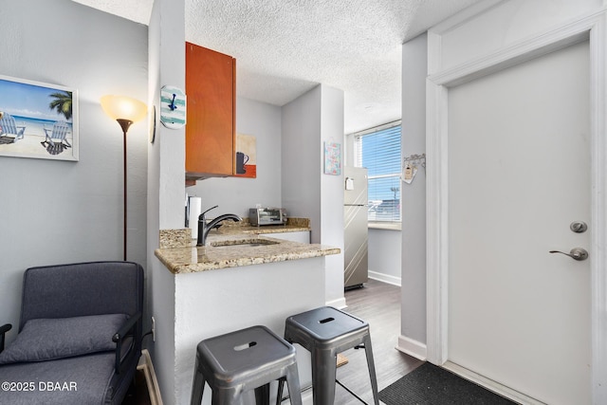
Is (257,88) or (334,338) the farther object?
(257,88)

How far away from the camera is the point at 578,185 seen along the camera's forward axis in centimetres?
148

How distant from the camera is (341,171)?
11.0 ft

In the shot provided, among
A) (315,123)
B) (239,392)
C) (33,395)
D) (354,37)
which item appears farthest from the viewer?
(315,123)

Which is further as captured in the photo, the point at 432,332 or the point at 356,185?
the point at 356,185

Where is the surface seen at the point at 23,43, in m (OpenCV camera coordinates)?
(-1.82, -1.04, 1.75)

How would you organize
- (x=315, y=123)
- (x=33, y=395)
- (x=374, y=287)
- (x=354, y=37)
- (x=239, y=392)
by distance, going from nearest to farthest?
(x=239, y=392) → (x=33, y=395) → (x=354, y=37) → (x=315, y=123) → (x=374, y=287)

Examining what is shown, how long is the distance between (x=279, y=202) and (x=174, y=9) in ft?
8.23

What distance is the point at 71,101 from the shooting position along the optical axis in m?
1.87

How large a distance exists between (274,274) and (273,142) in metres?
2.66

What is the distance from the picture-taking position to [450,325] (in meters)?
2.05

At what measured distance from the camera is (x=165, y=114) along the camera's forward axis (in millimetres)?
1557

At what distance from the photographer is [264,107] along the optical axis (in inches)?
145

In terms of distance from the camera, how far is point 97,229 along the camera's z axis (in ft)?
6.43

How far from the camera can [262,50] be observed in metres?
2.46

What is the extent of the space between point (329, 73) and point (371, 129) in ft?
6.91

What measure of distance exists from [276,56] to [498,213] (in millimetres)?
2266

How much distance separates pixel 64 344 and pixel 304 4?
2511 mm

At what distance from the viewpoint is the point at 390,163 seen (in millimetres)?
4469

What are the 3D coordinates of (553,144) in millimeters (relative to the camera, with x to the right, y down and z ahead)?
(1456, -337, 1568)

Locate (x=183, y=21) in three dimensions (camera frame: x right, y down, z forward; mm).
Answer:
(-732, -1105, 1643)

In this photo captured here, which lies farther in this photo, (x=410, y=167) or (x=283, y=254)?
(x=410, y=167)

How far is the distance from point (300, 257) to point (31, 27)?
232cm
